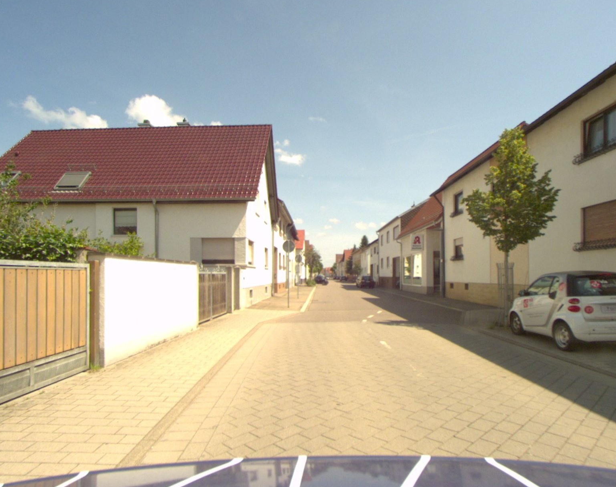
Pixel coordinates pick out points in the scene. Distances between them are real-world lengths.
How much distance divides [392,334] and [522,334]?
9.96 feet

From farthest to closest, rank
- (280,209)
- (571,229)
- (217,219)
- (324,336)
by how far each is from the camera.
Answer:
(280,209) > (217,219) > (571,229) > (324,336)

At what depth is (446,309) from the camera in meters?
17.0

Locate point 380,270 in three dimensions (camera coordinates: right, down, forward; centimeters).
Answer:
(984, 372, 4907)

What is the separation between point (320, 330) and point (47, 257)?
6.63m

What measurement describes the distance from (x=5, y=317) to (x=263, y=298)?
17316mm

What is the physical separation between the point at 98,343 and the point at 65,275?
121 cm

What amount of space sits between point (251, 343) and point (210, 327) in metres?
3.04

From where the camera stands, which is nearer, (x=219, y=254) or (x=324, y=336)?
(x=324, y=336)

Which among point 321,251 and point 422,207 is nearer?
point 422,207

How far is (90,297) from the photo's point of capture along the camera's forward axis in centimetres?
555

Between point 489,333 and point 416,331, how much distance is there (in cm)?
187

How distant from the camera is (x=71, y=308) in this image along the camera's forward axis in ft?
17.1

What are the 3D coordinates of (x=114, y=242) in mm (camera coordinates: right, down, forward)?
(-8837, -19, 16559)

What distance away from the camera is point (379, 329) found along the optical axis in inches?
398

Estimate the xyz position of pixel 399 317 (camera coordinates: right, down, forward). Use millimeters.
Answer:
(3413, 2754, 13436)

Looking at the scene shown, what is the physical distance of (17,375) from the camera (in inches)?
166

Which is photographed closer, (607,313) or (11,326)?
(11,326)

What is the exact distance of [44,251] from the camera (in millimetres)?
5404

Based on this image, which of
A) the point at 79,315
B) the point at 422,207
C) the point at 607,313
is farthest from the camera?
the point at 422,207

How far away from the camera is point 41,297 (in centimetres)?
467

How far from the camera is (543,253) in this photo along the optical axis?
44.6 ft

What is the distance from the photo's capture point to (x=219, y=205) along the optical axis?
16734 mm
